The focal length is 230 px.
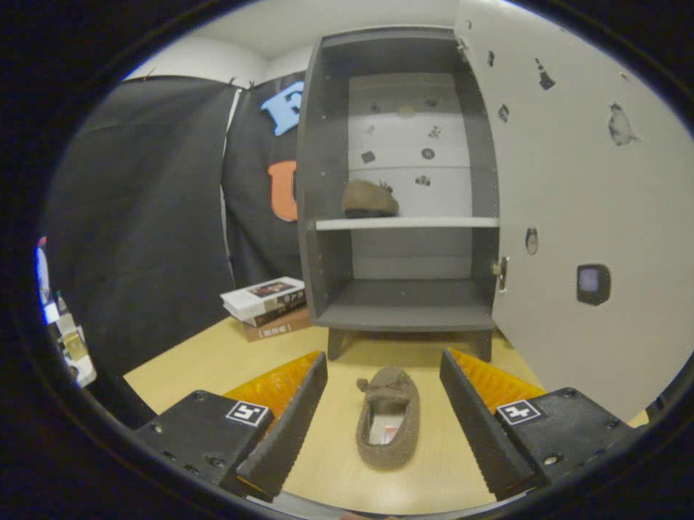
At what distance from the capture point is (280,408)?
0.07 metres

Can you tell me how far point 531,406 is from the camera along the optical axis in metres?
0.04

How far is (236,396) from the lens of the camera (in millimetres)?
76

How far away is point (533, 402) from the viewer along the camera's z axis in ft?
0.15

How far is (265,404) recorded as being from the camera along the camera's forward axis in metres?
0.08

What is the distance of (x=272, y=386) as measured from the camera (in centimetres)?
9.2
